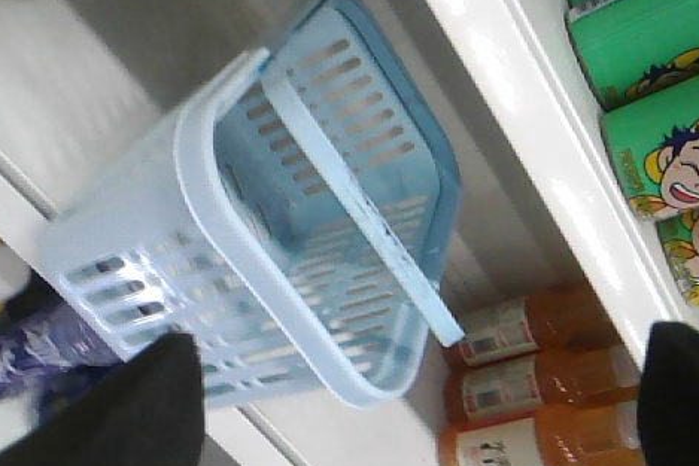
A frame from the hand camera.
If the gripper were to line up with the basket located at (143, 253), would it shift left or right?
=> left
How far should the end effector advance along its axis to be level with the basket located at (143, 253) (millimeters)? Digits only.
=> 242
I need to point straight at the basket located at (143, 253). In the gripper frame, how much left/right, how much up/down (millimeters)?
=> 138 to the left, 95 down
